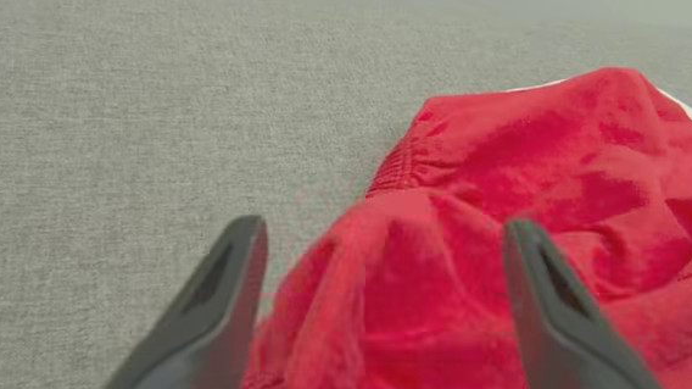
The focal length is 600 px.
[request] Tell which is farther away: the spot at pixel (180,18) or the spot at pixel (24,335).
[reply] the spot at pixel (180,18)
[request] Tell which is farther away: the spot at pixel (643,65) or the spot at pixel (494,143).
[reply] the spot at pixel (643,65)
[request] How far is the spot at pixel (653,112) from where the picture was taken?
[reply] 24.6 centimeters
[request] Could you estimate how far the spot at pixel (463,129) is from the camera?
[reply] 22.9 centimeters
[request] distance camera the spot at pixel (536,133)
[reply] 23.6 centimeters
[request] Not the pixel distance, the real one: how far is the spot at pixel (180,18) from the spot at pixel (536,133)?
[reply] 18.5 centimeters
